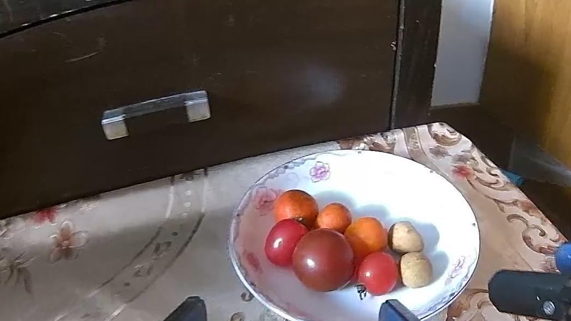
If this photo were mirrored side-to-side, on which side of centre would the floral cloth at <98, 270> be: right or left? right
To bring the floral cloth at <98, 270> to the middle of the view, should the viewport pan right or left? left
